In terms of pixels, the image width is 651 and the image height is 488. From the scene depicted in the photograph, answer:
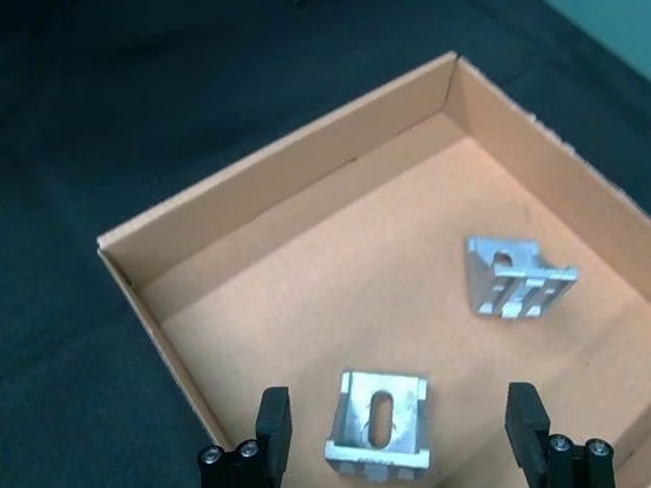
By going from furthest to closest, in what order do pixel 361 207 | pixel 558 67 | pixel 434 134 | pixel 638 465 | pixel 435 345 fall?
1. pixel 558 67
2. pixel 434 134
3. pixel 361 207
4. pixel 435 345
5. pixel 638 465

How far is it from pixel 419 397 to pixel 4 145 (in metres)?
0.247

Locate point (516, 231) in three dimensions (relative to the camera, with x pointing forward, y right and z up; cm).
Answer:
(27.2, 9.8, 0.6)

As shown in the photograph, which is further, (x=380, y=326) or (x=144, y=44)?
(x=144, y=44)

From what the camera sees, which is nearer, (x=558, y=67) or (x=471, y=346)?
(x=471, y=346)

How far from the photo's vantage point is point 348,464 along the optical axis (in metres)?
0.202

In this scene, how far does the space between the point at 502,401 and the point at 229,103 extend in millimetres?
214

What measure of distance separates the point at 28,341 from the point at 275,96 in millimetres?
177

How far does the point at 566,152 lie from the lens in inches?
9.89

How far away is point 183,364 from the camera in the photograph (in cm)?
23.7

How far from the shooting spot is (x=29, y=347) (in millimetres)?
239

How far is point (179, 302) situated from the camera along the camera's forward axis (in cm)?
24.9

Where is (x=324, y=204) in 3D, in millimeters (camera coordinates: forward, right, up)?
(277, 0, 21)

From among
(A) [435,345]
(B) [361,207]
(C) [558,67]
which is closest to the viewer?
(A) [435,345]

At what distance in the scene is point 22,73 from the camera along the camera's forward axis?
316mm

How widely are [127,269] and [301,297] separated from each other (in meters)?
0.076

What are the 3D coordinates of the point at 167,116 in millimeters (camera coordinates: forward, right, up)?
(304, -88, 72)

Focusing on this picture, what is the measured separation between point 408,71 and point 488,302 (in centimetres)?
16.1

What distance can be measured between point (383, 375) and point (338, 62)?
196mm

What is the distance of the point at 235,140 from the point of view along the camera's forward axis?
0.976ft

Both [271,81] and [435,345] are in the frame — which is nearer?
[435,345]

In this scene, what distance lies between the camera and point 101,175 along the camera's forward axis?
11.15 inches

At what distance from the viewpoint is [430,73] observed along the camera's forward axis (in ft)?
0.899
